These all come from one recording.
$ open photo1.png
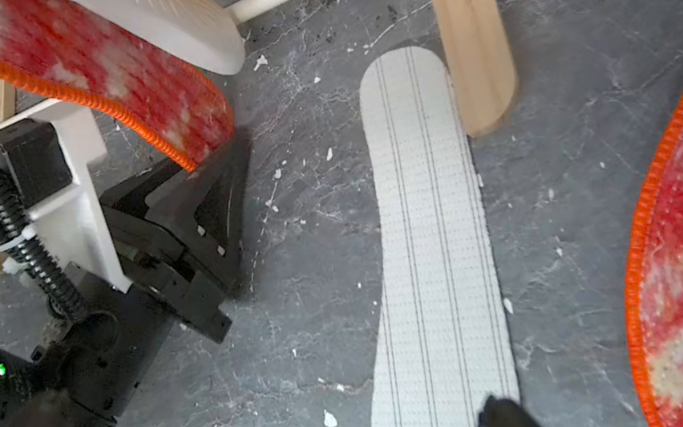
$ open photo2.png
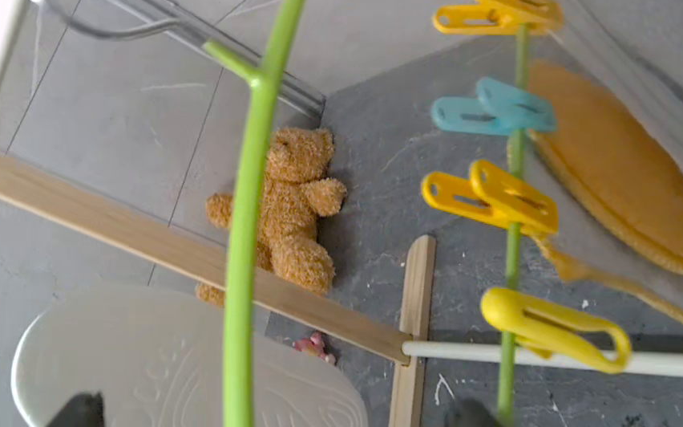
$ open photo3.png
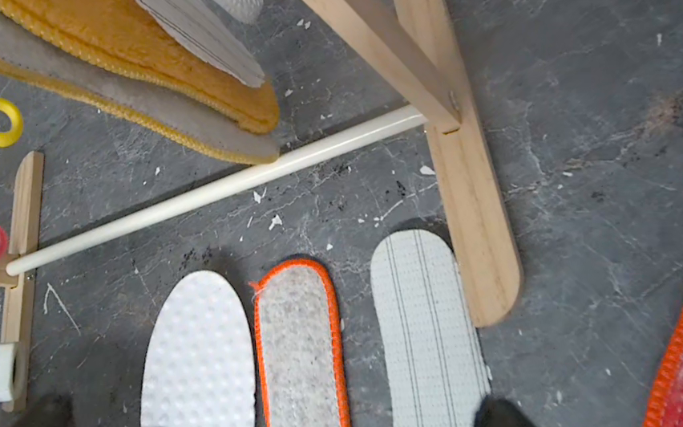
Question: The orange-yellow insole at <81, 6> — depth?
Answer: About 222 millimeters.

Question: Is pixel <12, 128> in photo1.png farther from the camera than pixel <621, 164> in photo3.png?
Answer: No.

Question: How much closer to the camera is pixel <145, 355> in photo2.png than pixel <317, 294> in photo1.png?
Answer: 54 millimeters.

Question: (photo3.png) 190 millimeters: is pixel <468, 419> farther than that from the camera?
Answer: Yes.

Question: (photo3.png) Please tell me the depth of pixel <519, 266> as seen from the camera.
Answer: About 297 millimeters.

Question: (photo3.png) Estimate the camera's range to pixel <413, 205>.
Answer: About 337 millimeters.

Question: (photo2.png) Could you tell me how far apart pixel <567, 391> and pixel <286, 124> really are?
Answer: About 604 millimeters.

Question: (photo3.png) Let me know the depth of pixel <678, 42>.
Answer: About 286 millimeters.

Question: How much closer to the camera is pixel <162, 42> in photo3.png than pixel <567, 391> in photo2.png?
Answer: 208 millimeters.

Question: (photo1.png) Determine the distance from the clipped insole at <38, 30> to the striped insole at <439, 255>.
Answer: About 212 millimeters.

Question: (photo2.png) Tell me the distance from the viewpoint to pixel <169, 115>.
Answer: About 825 millimeters.

